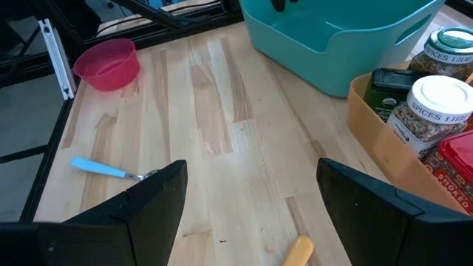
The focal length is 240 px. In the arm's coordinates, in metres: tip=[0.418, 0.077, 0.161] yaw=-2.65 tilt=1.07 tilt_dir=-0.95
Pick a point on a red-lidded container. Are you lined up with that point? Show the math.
Red-lidded container: pixel (448, 162)
Spot straight below the gripper: (285, 258)
Gap right in the picture: about 0.141 m
Gap up in the picture: about 0.048 m
Picture right, in the arm's axes = (cos(yaw), sin(yaw)) = (cos(-2.65), sin(-2.65)) = (-0.882, -0.472)
Picture up, in the arm's axes = (-sin(yaw), cos(yaw)) = (0.472, -0.882)
Move = gap right * picture right + gap up * picture up = 0.141 * (-0.882, -0.472) + 0.048 * (0.472, -0.882) = (-0.102, -0.109) m
Goal = tip + move = (0.418, 0.077) + (-0.102, -0.109) = (0.316, -0.032) m
Distance to move = sqrt((-0.102)^2 + (-0.109)^2) = 0.149 m
Lined up (within 0.02 m)? 0.149 >= 0.02, so no
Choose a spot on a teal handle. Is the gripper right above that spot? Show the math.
Teal handle: pixel (86, 165)
Spot straight below the gripper: (285, 258)
Gap right in the picture: about -0.260 m
Gap up in the picture: about 0.124 m
Picture right, in the arm's axes = (cos(yaw), sin(yaw)) = (cos(-2.65), sin(-2.65)) = (-0.882, -0.472)
Picture up, in the arm's axes = (-sin(yaw), cos(yaw)) = (0.472, -0.882)
Move = gap right * picture right + gap up * picture up = -0.260 * (-0.882, -0.472) + 0.124 * (0.472, -0.882) = (0.288, 0.013) m
Goal = tip + move = (0.418, 0.077) + (0.288, 0.013) = (0.706, 0.090) m
Distance to move = sqrt(0.288^2 + 0.013^2) = 0.288 m
Lined up (within 0.02 m)? 0.288 >= 0.02, so no
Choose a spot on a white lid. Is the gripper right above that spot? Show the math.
White lid: pixel (440, 94)
Spot straight below the gripper: (285, 258)
Gap right in the picture: about 0.143 m
Gap up in the picture: about 0.090 m
Picture right, in the arm's axes = (cos(yaw), sin(yaw)) = (cos(-2.65), sin(-2.65)) = (-0.882, -0.472)
Picture up, in the arm's axes = (-sin(yaw), cos(yaw)) = (0.472, -0.882)
Move = gap right * picture right + gap up * picture up = 0.143 * (-0.882, -0.472) + 0.090 * (0.472, -0.882) = (-0.084, -0.147) m
Goal = tip + move = (0.418, 0.077) + (-0.084, -0.147) = (0.334, -0.070) m
Distance to move = sqrt((-0.084)^2 + (-0.147)^2) = 0.169 m
Lined up (within 0.02 m)? 0.169 >= 0.02, so no
